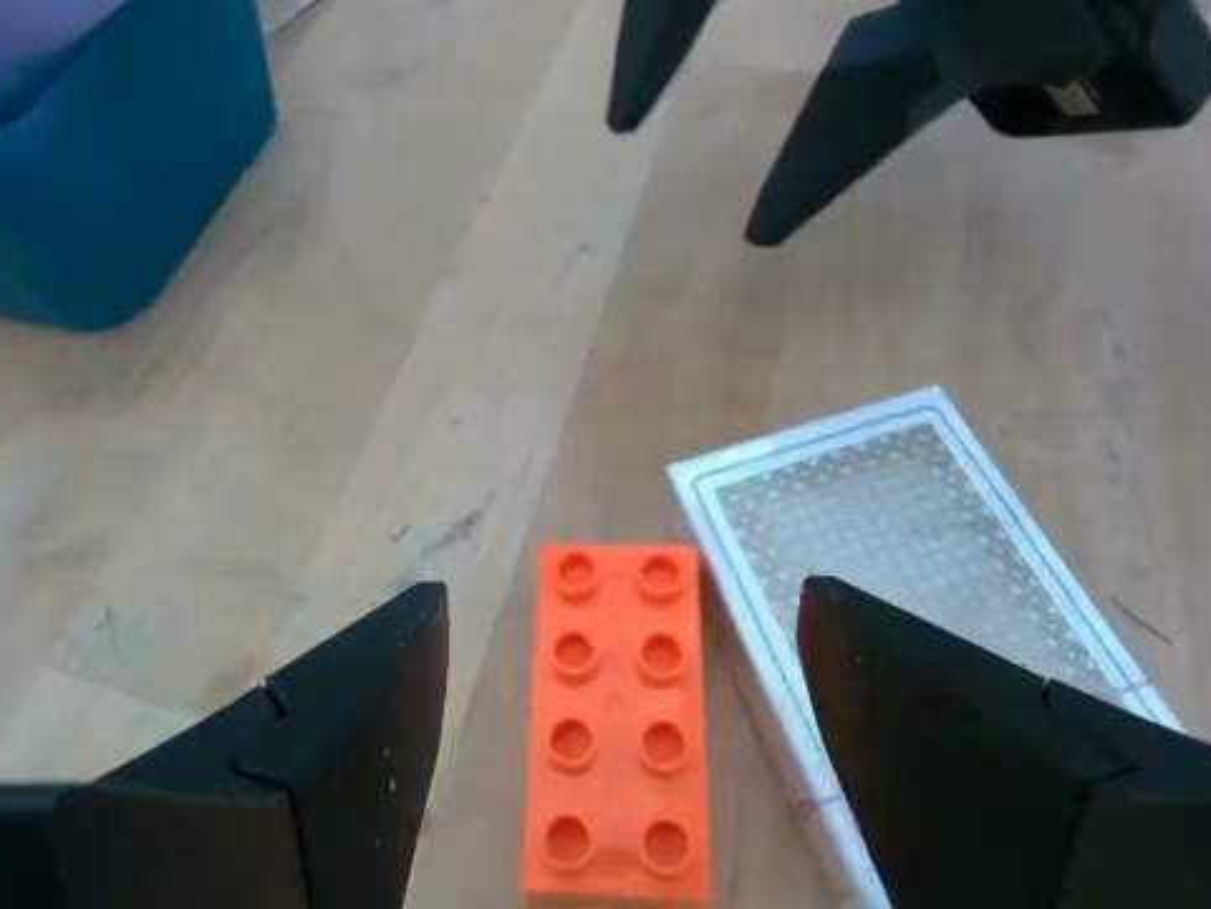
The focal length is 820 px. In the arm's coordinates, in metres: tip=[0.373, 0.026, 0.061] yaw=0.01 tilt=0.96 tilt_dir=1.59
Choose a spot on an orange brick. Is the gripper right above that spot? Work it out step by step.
Orange brick: pixel (619, 720)
Where the gripper would land: (606, 704)
Error right in the image ≈ 0.002 m
Error up in the image ≈ -0.003 m
Image right, in the arm's axes = (cos(yaw), sin(yaw)) = (cos(0.01), sin(0.01)) = (1.000, 0.010)
Image up, in the arm's axes = (-sin(yaw), cos(yaw)) = (-0.010, 1.000)
Move = error right × image right + error up × image up = 0.002 × (1.000, 0.010) + (-0.003) × (-0.010, 1.000) = (0.002, -0.003) m
Goal = tip + move = (0.373, 0.026) + (0.002, -0.003) = (0.375, 0.023) m
Distance to move = √(0.002² + (-0.003)²) = 0.004 m
Lined up (within 0.02 m)? 0.004 < 0.02, so yes
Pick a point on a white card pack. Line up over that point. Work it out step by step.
White card pack: pixel (904, 582)
Where the gripper would land: (606, 704)
Error right in the image ≈ 0.058 m
Error up in the image ≈ 0.023 m
Image right, in the arm's axes = (cos(yaw), sin(yaw)) = (cos(0.01), sin(0.01)) = (1.000, 0.010)
Image up, in the arm's axes = (-sin(yaw), cos(yaw)) = (-0.010, 1.000)
Move = error right × image right + error up × image up = 0.058 × (1.000, 0.010) + 0.023 × (-0.010, 1.000) = (0.058, 0.024) m
Goal = tip + move = (0.373, 0.026) + (0.058, 0.024) = (0.431, 0.050) m
Distance to move = √(0.058² + 0.024²) = 0.063 m
Lined up already (within 0.02 m)? 0.063 ≥ 0.02, so no
